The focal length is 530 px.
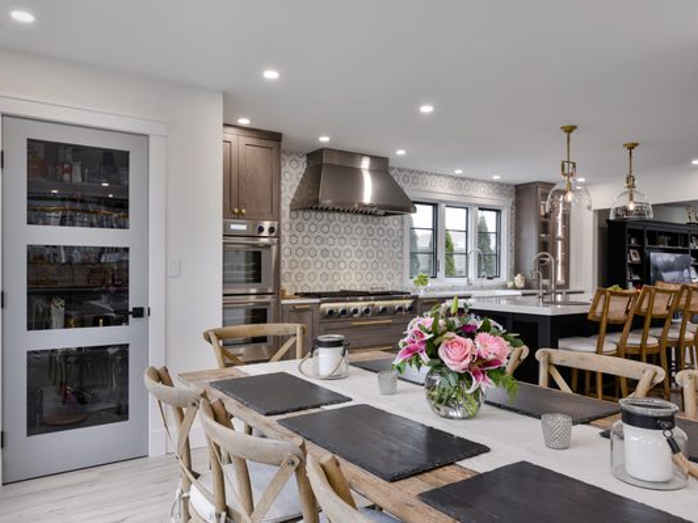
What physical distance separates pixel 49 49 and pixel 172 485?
2.53 meters

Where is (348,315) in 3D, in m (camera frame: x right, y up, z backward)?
(0.00, -0.54, -5.25)

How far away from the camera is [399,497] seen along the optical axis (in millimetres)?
1038

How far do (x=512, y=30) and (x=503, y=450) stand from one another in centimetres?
221

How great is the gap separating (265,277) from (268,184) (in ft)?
2.66

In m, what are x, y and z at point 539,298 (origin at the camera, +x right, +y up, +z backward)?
(1.74, -0.34, -4.75)

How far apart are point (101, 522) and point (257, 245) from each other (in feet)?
7.98

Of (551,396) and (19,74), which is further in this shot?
(19,74)

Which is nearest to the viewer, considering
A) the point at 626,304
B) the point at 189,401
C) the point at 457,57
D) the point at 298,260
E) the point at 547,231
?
the point at 189,401

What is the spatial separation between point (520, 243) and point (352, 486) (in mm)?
6792

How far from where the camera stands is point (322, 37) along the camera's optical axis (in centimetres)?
280

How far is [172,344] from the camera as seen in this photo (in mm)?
3491

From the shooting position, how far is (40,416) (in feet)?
10.3

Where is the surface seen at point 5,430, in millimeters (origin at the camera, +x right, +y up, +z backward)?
(-1927, -951, -3026)

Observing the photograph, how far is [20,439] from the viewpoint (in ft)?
10.0

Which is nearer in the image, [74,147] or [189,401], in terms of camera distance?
[189,401]

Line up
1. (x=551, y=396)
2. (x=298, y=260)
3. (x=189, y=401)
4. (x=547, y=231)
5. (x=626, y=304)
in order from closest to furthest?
(x=189, y=401)
(x=551, y=396)
(x=626, y=304)
(x=298, y=260)
(x=547, y=231)

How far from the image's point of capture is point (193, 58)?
3.10m

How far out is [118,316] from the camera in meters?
3.35

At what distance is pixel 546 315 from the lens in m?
3.94

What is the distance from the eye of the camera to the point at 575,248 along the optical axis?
767cm

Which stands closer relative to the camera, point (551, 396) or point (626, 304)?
point (551, 396)

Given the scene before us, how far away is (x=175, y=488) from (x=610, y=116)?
13.4ft
